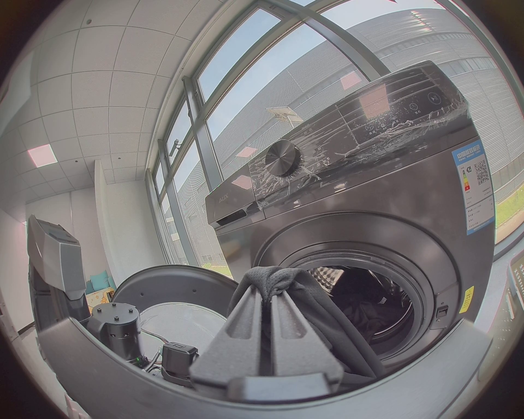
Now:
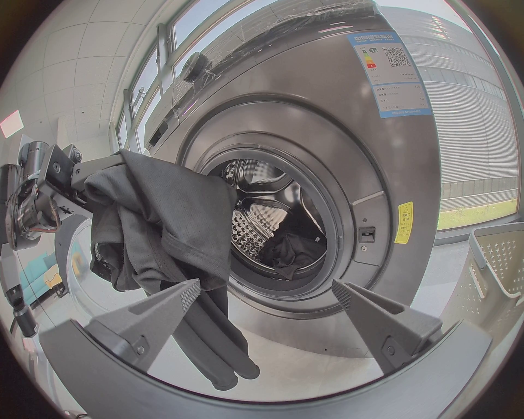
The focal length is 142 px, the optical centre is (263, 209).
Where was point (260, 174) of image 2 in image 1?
hidden
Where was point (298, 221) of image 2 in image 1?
[361, 281]
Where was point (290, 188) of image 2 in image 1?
hidden
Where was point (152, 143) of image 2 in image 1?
[220, 223]
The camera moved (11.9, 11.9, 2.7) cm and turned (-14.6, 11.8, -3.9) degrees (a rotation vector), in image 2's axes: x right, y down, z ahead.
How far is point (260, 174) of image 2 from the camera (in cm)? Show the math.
Same point in image 1: hidden, so can't triangulate
Depth ≈ 54.7 cm
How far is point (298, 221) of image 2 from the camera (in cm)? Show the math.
Same point in image 1: (361, 281)
Lens distortion: too large to triangulate
Depth ≈ 51.4 cm
